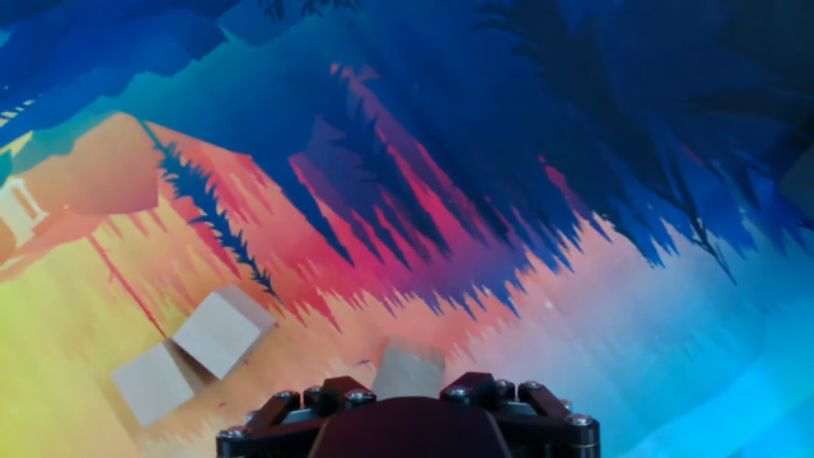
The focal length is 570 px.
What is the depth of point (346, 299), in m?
0.297
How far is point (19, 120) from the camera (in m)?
0.300
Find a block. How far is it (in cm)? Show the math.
Pixel: (227, 326)
Edge pixels: (198, 361), (251, 298)
Size in the image = √((251 - 198)² + (361 - 298)²) = 82 px
Physical size ≈ 3.8 cm
Depth = focal length · physical size / size in the image = 570 · 3.8 / 82 = 26.4 cm
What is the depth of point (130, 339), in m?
0.301
